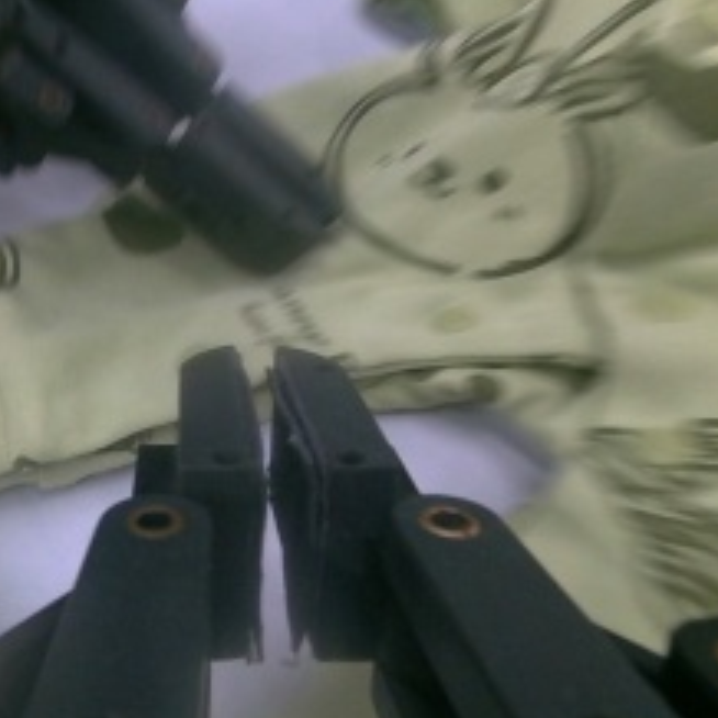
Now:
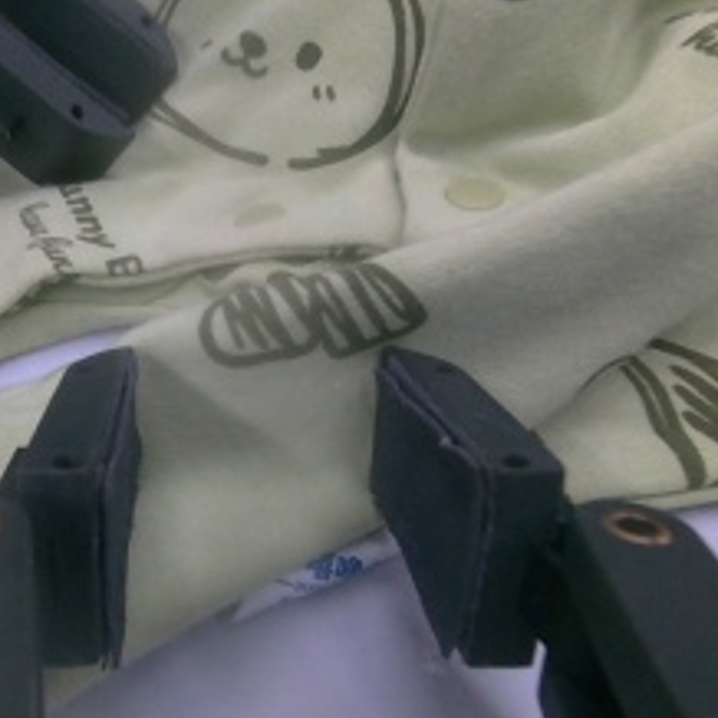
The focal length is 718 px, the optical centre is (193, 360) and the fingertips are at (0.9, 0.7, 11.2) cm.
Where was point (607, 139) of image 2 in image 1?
out of view
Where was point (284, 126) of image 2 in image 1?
[473, 241]
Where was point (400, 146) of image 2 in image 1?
[586, 262]
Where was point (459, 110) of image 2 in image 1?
[644, 232]
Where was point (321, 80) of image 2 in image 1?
[506, 203]
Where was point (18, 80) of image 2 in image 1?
[242, 184]
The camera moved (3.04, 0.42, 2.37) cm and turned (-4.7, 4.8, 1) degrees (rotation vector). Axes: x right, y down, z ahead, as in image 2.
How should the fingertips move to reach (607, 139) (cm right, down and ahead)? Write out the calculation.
In image 1: out of view, so can't triangulate
Depth by eye ≈ 11.3 cm
Right of the camera = (x - centre x) × depth / focal length = (607 - 193) × 11.3 / 718 = 6.5 cm
Down from the camera = (y - centre y) × depth / focal length = (139 - 360) × 11.3 / 718 = -3.5 cm
From the fingertips = (right, down, depth) - fingertips = (6.5, -3.5, 11.3) - (0.9, 0.7, 11.2) = (5.6, -4.2, 0.1) cm
Would closing now pinch that exact spot? no
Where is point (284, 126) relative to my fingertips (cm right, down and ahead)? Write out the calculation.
In image 1: (473, 241)
Lens distortion: small
Without the rotation = (473, 241) rotated by (4.7, -4.8, -1) degrees = (407, 179)
Disparity in x = 407 - 284 = 123 px
Pixels from centre = 407 - 193 = 214 px
Depth = (focal length × move right - pixels from centre × move ahead) / disparity = (718 × 3.04 - 214 × 2.37) / 123 = (2182.72 - 507.18) / 123 = 1675.54 / 123 = 13.6 cm
Right of the camera = (x - centre x) × depth / focal length = (284 - 193) × 13.6 / 718 = 1.7 cm
Down from the camera = (y - centre y) × depth / focal length = (126 - 360) × 13.6 / 718 = -4.4 cm
From the fingertips = (right, down, depth) - fingertips = (1.7, -4.4, 13.6) - (0.9, 0.7, 11.2) = (0.8, -5.1, 2.4) cm
Would closing now pinch that exact spot? no
